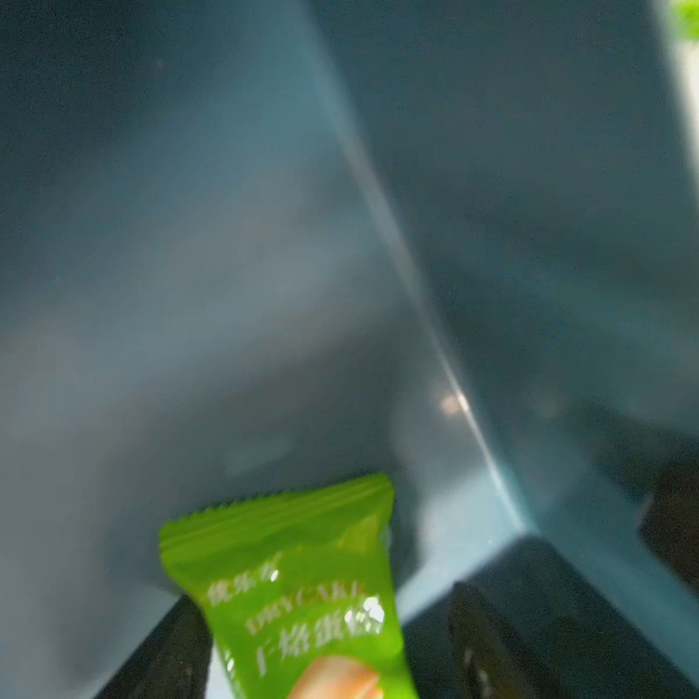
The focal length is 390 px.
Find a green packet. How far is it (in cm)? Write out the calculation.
Location: (281, 561)
Edge pixels: (201, 608), (392, 587)
Apparent size = √((392 - 201)² + (608 - 587)²) = 192 px
Actual size ≈ 4.2 cm
Distance from the camera = focal length · actual size / apparent size = 390 · 4.2 / 192 = 8.5 cm
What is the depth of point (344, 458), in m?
0.101
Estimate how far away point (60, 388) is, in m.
0.085
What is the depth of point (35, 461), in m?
0.086
